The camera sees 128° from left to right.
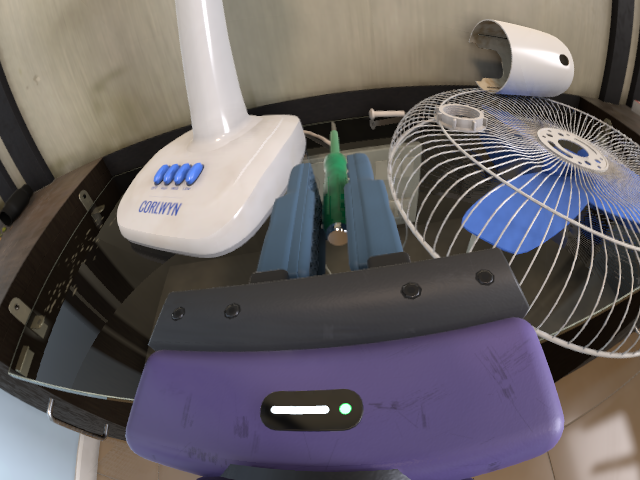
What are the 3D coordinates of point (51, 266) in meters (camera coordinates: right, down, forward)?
(-0.390, 0.038, 0.287)

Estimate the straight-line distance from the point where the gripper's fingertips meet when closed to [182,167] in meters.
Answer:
0.203

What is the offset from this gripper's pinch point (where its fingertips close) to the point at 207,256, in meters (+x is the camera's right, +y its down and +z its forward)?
(-0.110, 0.046, 0.099)

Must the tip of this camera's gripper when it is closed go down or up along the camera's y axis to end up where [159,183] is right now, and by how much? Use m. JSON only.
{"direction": "up", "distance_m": 0.032}

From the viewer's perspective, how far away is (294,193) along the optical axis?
4.75 inches

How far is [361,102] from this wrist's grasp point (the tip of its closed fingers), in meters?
0.344

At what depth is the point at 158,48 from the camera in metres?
0.327

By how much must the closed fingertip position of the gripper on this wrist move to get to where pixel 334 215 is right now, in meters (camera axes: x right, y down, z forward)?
(-0.001, 0.020, -0.018)

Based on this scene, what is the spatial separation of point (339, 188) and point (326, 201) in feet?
0.034

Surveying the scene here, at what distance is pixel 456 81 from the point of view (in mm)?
412

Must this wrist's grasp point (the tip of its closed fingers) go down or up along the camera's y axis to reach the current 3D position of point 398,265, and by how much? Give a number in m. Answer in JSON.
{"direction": "down", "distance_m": 0.037}

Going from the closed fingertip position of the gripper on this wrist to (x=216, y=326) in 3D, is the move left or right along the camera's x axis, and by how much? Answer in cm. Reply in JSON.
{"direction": "left", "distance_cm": 3.3}

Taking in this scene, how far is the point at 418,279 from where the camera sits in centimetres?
6.2

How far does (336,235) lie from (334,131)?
11.0 centimetres

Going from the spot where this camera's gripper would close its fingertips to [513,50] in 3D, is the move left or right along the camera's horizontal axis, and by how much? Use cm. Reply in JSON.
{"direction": "right", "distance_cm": 24.5}

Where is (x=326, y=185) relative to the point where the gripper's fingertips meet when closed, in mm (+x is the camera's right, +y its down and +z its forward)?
(-4, 2, 3)

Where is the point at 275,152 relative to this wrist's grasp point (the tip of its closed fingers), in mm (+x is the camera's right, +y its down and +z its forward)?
(-53, -58, 130)

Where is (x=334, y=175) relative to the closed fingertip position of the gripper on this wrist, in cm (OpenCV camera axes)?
(0.1, -0.4, 0.5)

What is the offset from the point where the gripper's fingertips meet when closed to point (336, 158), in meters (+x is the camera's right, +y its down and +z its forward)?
(0.003, -0.018, 0.018)
